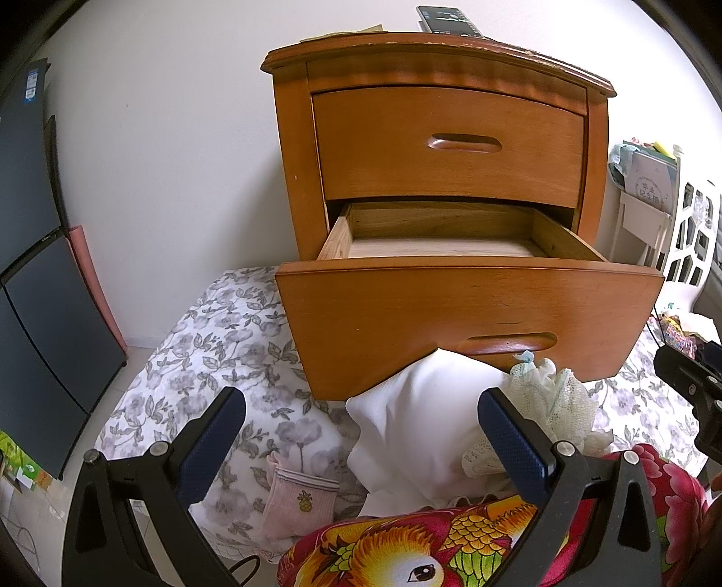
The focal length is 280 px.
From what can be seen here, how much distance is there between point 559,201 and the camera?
30.4cm

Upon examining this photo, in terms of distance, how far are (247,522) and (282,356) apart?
30.7 centimetres

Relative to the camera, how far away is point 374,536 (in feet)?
0.381

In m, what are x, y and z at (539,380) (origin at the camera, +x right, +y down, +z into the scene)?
(0.138, 0.054, 0.177)

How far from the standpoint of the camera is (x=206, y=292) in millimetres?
738

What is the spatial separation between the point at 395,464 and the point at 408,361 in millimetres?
102

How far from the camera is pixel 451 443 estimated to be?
0.587ft

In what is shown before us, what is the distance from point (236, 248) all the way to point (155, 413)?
1.975 ft

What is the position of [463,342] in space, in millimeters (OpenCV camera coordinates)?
(84, 26, 215)

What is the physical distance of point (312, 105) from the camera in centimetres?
27.0

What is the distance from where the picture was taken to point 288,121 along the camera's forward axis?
11.05 inches

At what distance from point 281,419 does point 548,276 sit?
0.391m

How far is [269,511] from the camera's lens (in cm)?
24.5

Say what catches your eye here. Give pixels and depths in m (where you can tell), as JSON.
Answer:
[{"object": "pink sock", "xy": [293, 501], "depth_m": 0.247}, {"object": "plain white garment", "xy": [424, 420], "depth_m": 0.197}, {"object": "phone", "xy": [446, 20]}]

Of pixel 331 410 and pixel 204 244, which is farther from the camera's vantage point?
pixel 204 244

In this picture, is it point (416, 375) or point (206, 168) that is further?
point (206, 168)

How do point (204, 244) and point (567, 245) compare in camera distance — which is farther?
point (204, 244)

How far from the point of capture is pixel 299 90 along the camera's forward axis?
25.5cm
